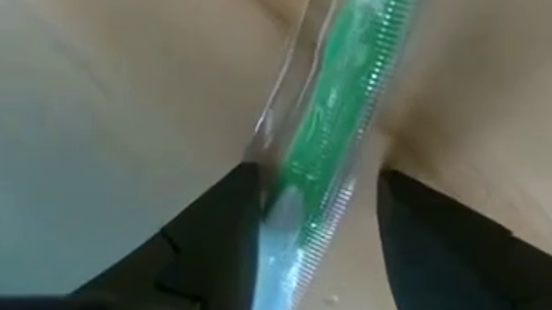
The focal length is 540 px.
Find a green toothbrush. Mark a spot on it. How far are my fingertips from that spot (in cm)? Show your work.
Where the fingertips would meet: pixel (321, 187), depth ~ 11.0 cm
Green toothbrush: pixel (363, 45), depth ~ 8.8 cm
Ahead = object depth - fingertip depth = 8.8 - 11.0 = -2.2 cm
Right of the fingertips ~ 0.5 cm
Down from the fingertips ~ -2.7 cm
Distance = sqrt(ahead**2 + right**2 + down**2) = sqrt((-2.2)**2 + 0.5**2 + (-2.7)**2) = 3.5 cm
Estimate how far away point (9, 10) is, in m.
0.09
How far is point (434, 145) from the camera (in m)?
0.10
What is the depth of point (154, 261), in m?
0.07
